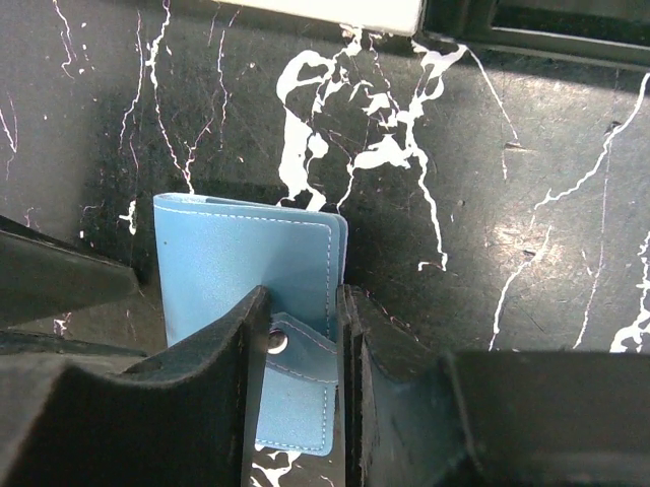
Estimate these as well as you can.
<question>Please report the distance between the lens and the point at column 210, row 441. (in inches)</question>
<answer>Roughly 2.3 in from the viewpoint.</answer>
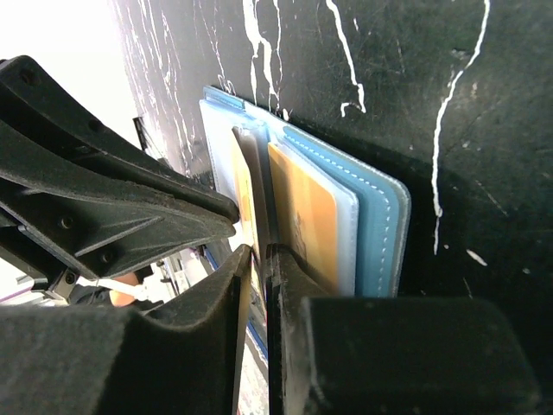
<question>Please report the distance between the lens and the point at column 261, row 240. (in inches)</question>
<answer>Roughly 5.6 in from the viewpoint.</answer>
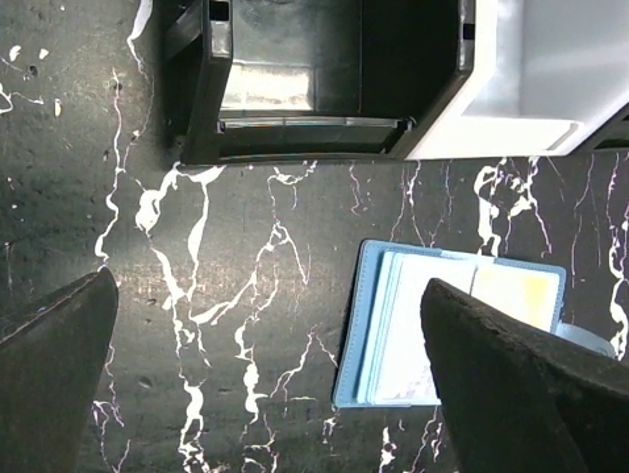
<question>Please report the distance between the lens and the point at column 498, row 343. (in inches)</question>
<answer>Roughly 3.9 in from the viewpoint.</answer>
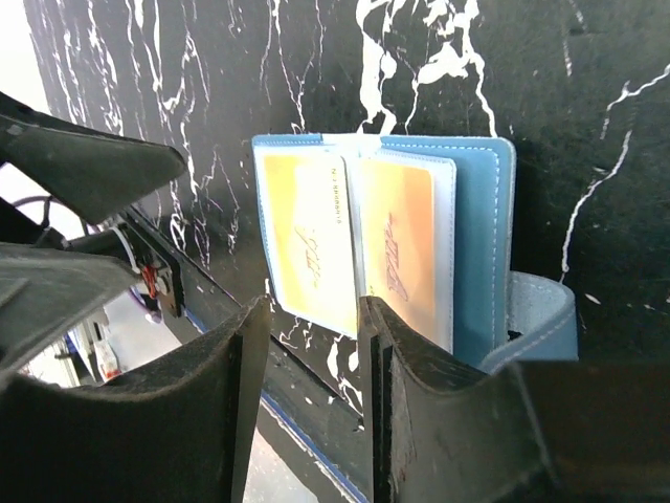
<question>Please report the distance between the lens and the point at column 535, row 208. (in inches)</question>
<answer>Roughly 5.2 in from the viewpoint.</answer>
